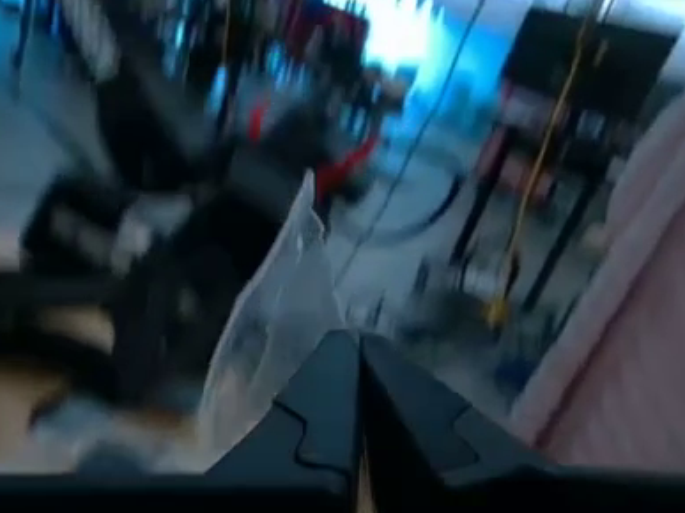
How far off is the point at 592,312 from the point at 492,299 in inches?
65.63

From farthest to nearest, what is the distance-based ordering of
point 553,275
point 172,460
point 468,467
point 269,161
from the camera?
point 553,275 → point 172,460 → point 269,161 → point 468,467

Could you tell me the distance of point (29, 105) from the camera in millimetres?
3528

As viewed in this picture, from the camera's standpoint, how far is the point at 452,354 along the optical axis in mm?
2450

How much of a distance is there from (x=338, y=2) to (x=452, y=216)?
5.499ft

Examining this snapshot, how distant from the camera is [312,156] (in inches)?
14.47

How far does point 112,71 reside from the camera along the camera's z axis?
0.36 metres

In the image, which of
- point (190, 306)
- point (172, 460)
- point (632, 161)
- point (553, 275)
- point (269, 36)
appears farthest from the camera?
point (269, 36)

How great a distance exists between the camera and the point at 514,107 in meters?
2.81

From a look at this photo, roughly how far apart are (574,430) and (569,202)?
6.725 feet

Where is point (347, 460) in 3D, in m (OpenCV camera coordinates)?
(0.000, 0.022, 0.063)

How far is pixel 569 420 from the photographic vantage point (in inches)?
39.59

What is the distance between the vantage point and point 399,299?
2784 millimetres

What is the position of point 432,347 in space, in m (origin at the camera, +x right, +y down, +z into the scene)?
(0.369, 0.380, 2.438)

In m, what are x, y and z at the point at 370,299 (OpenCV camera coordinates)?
(0.122, 0.199, 2.665)

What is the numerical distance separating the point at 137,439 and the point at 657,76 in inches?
99.81

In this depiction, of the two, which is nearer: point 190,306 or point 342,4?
point 190,306

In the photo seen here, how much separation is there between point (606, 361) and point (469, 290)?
1815 millimetres

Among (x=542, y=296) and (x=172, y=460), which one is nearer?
(x=172, y=460)

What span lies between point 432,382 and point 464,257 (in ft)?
10.41

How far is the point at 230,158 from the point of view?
355 millimetres

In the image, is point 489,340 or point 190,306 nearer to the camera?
point 190,306

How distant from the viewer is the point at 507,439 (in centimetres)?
6.7
